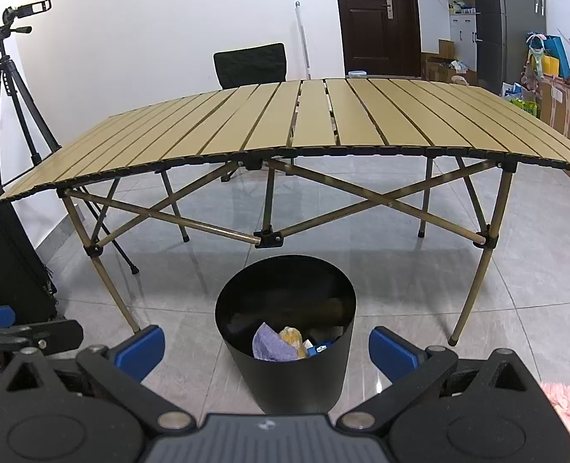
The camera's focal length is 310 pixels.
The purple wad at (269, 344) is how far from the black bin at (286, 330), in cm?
6.5 cm
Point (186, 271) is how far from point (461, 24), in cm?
420.4 cm
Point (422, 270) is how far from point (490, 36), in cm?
266.9 cm
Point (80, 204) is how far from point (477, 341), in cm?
195.8 cm
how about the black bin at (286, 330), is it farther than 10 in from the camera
Yes
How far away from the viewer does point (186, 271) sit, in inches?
38.0 in
